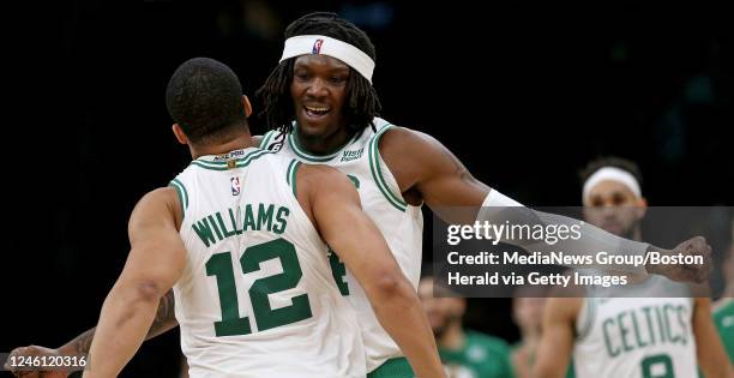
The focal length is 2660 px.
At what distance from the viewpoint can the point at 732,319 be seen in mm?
17875

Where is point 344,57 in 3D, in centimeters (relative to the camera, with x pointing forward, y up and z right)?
(997, 49, -8)

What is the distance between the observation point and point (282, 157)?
8.73 m

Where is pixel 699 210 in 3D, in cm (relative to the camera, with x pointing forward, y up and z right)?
(2003, -16, 250)

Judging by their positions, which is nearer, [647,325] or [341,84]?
[341,84]

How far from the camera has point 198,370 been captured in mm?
8516

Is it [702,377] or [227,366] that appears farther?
[702,377]

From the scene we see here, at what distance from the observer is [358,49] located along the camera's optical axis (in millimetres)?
10055

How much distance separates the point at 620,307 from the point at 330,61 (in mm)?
5762

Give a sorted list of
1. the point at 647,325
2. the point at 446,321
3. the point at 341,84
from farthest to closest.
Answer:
the point at 446,321 > the point at 647,325 > the point at 341,84

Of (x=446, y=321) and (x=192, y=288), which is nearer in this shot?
(x=192, y=288)

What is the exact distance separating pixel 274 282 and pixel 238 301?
0.42 ft

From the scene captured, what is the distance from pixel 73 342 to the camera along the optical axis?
9.49 meters

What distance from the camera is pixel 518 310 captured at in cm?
2091

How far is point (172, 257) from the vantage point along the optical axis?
8.23 m

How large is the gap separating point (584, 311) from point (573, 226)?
5137 millimetres

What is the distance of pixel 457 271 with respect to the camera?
60.0ft

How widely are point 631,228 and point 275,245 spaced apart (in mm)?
7666

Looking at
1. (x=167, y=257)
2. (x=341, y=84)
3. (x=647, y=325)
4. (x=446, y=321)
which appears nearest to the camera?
(x=167, y=257)

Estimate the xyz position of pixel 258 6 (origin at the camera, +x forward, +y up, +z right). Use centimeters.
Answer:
(2084, 143, -85)

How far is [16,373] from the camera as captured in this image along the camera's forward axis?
9.14m

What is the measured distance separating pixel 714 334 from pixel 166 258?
24.6ft

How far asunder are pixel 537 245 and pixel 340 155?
2.86 feet
